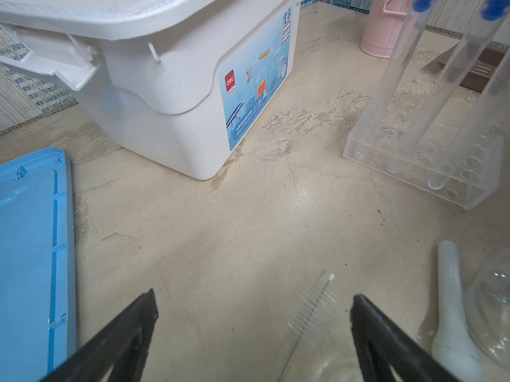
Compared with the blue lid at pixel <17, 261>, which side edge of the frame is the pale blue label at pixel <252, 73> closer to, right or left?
right
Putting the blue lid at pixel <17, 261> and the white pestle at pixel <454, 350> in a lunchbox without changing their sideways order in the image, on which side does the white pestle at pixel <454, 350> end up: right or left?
right
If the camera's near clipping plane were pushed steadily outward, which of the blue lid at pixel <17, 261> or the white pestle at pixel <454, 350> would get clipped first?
the white pestle
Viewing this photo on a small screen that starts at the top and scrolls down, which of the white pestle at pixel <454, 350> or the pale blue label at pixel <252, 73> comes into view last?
the white pestle
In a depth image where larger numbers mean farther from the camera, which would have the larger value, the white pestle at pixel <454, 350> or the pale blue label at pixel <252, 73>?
the pale blue label
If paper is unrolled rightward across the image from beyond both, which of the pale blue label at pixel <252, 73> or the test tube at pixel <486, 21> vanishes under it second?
the test tube
